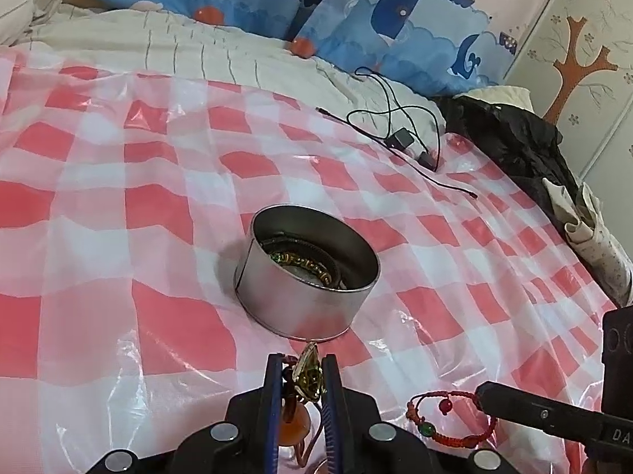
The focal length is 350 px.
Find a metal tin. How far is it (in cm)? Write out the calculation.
Location: (285, 299)
Edges: (244, 254), (367, 295)
Size in pixels = sqrt((367 - 244)^2 + (295 - 254)^2) = 130 px
True size: about 8.5 cm
Distance = focal length * true size / size in pixels = 350 * 8.5 / 130 = 22.9 cm
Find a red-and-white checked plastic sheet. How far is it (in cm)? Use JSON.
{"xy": [73, 321], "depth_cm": 14.8}
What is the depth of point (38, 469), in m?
0.096
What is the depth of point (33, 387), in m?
0.117
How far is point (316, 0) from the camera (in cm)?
73.2
